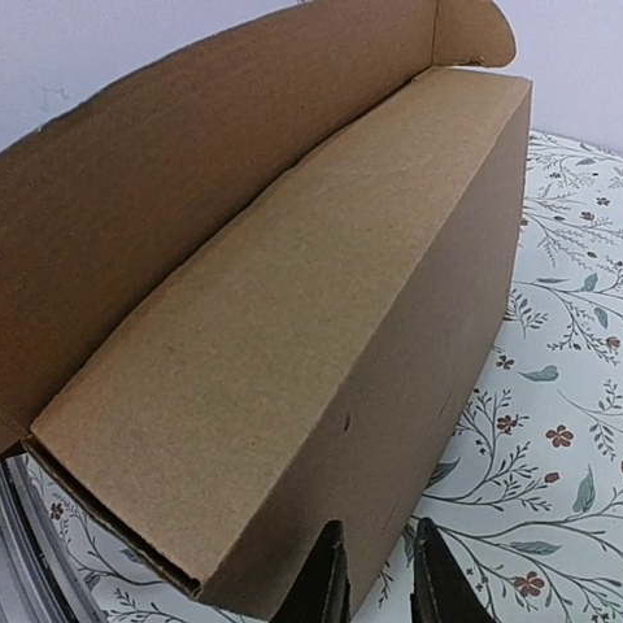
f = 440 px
the box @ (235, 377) offset from the fingertips along pointing direction - 10mm
horizontal and vertical TCP correction for the box - 29mm left, then 38mm up
